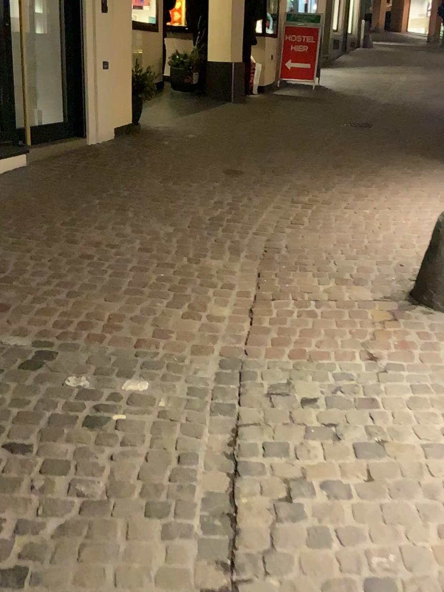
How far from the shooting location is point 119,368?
2.93 metres

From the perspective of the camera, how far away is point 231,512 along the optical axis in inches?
85.2

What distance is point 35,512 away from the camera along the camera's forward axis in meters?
2.11

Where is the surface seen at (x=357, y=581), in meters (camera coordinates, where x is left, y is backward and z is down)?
(-0.34, -1.90, 0.72)

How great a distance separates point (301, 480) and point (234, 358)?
0.85 m

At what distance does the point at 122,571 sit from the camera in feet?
6.31

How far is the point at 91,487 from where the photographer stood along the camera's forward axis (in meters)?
2.23

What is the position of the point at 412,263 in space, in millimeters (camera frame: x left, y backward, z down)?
(-1085, -4155, -182)

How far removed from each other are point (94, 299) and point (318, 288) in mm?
1119

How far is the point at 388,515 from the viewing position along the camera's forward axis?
84.0 inches

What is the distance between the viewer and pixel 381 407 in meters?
2.70

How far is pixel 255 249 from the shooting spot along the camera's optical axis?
4339 mm

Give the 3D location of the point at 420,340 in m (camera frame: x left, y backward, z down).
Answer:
(-0.86, -3.20, 0.20)

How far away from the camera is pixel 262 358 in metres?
3.07

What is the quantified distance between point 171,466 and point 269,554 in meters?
0.48
